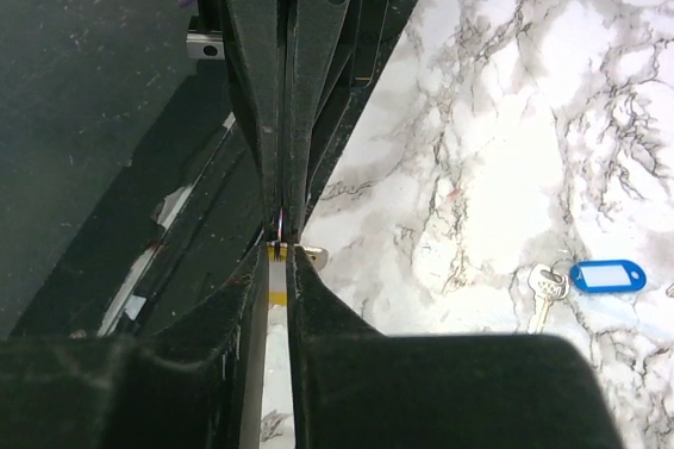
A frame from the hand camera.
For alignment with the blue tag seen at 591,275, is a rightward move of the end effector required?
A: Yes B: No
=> A
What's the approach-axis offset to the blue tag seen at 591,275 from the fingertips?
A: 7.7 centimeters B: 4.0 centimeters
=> A
